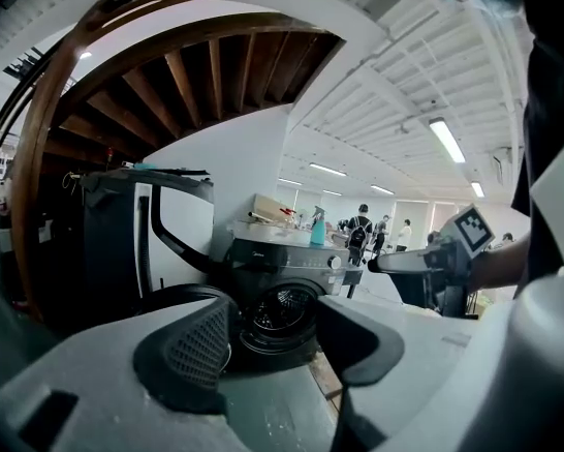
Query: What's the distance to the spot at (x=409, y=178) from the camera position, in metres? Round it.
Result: 3.73 m
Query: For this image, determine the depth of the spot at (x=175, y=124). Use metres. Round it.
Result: 1.26 m
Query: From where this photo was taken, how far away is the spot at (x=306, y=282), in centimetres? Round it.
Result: 71 cm
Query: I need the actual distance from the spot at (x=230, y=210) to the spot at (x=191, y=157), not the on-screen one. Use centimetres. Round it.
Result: 81 cm
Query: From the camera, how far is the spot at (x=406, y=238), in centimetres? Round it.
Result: 443 cm
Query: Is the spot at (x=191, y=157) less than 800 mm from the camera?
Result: No
